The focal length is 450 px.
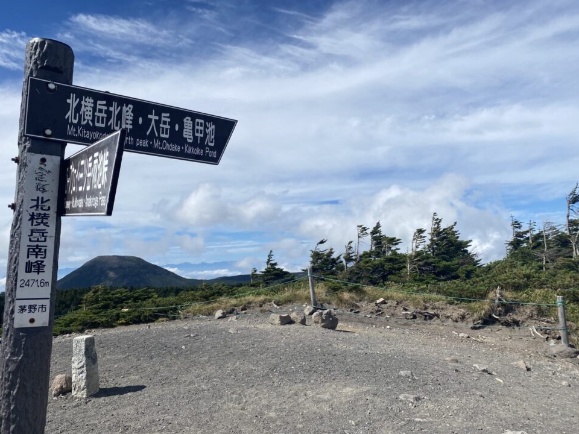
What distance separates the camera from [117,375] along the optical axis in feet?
22.2

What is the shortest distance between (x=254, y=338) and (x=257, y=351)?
955mm

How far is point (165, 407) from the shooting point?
5.28m

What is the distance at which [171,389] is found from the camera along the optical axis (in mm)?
5949

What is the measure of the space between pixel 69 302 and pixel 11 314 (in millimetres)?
19200

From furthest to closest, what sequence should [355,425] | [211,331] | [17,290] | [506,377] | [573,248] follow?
1. [573,248]
2. [211,331]
3. [506,377]
4. [355,425]
5. [17,290]

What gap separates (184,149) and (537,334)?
407 inches

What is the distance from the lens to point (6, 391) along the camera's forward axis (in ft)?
9.44

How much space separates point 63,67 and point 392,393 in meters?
4.97

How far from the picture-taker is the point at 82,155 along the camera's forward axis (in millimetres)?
2837

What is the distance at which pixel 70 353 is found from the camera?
28.0ft

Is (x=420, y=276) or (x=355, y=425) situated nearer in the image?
(x=355, y=425)

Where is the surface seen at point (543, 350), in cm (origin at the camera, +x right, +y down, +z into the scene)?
(540, 284, 976)

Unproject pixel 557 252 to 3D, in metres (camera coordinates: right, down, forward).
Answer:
(13.73, 1.84, 23.53)

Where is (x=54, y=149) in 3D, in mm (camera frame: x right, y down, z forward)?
(-1598, -457, 3065)

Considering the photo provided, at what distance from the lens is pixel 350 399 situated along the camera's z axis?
17.7ft

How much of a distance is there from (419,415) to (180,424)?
101 inches

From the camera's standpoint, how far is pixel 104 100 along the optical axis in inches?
128

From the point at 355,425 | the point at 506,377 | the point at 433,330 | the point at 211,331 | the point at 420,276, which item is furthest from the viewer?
the point at 420,276

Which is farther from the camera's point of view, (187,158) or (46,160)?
(187,158)

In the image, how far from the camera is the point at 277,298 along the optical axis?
13.3 meters

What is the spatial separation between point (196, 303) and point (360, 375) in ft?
29.2

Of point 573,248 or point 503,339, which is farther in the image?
point 573,248
